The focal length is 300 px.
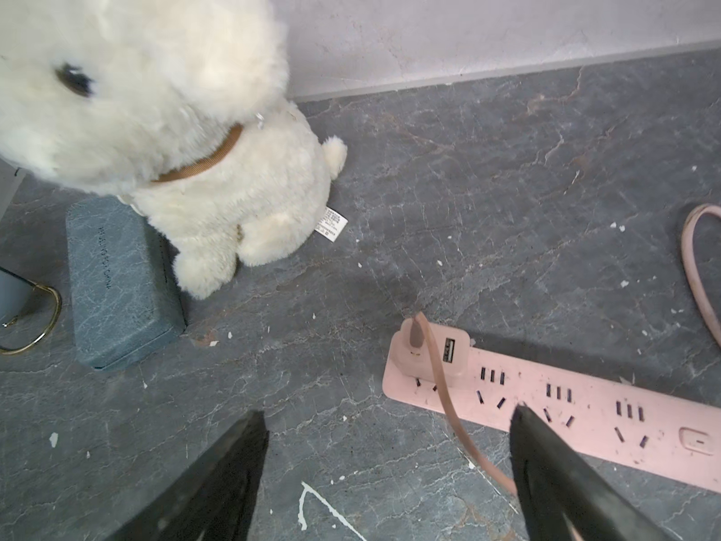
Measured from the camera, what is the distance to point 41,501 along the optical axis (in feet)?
0.80

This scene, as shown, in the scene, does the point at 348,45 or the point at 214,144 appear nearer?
the point at 214,144

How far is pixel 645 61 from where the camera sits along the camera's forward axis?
32.5 cm

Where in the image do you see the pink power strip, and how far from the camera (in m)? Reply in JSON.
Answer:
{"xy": [587, 413], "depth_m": 0.183}

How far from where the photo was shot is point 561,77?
333 mm

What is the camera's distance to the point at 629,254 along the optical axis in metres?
0.24

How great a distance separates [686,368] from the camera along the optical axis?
0.20m

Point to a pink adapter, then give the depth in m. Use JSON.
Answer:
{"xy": [428, 351], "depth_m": 0.169}

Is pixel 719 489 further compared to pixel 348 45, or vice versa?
pixel 348 45

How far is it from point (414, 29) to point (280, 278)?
0.31m

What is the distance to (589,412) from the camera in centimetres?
18.3

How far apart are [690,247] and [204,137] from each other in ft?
1.20

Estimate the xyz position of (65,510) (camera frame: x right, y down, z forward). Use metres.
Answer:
(-0.207, 0.158, 0.240)

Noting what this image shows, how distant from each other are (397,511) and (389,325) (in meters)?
0.12

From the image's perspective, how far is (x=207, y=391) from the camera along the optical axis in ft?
0.84

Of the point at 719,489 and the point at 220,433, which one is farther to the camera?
the point at 220,433

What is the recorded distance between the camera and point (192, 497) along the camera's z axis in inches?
2.59

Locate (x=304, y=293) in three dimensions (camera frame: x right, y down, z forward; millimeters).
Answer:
(-48, 18, 275)

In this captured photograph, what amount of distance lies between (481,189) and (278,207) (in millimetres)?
193
